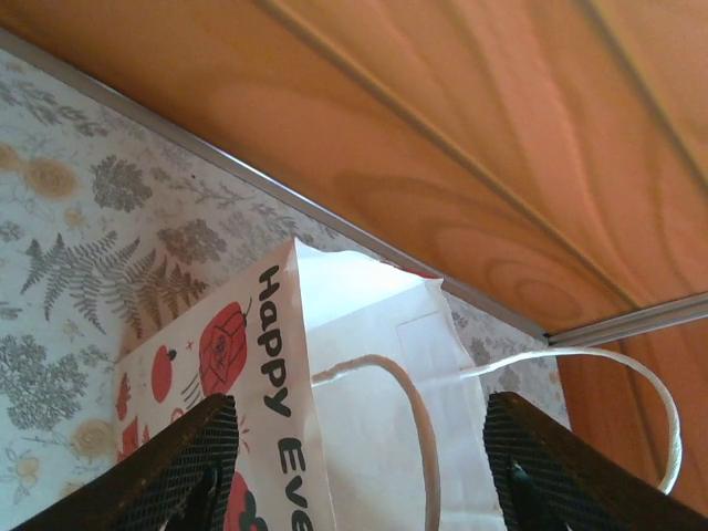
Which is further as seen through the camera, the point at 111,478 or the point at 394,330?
the point at 394,330

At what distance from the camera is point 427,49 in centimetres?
44.3

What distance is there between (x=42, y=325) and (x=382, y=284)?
0.917 feet

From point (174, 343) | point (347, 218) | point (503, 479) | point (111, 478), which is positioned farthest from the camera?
point (347, 218)

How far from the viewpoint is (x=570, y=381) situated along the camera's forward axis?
3.166 feet

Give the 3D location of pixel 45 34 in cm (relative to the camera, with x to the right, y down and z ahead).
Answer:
(-31.4, -23.3, 43.4)

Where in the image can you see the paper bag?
[365, 365]

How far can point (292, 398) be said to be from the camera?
0.173m

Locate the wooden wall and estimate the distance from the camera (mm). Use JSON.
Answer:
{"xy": [443, 111], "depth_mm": 508}

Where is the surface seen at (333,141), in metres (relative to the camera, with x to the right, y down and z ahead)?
(-0.027, -0.157, 0.549)

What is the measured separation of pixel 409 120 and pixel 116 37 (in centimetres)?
32.6

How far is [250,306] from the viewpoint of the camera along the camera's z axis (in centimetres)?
20.8

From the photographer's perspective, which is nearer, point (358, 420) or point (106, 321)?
point (358, 420)

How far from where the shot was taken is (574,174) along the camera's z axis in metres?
0.589

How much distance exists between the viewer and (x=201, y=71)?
46.7 centimetres

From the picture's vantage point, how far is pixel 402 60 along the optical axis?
455mm

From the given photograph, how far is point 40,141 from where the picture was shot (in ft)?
1.283

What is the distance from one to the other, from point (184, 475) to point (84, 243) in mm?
386

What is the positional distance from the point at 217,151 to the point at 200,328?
1.156 feet
